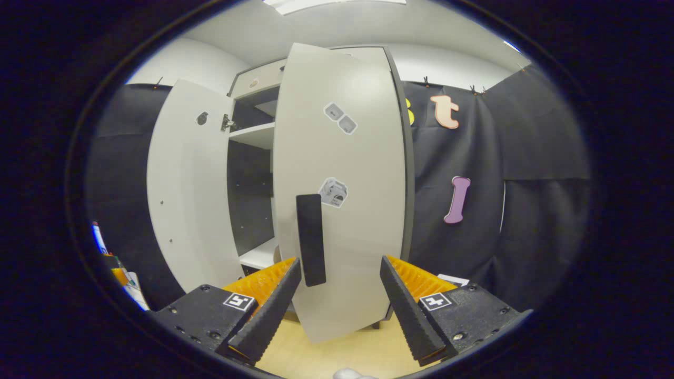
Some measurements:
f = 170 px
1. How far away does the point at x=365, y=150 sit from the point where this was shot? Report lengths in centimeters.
I'd estimate 30.4cm.
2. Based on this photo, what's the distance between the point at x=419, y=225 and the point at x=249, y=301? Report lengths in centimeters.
About 94.7cm.
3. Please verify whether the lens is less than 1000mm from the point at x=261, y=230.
yes
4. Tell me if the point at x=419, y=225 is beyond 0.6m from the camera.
yes
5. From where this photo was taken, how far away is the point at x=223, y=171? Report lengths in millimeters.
Somewhere near 404mm.
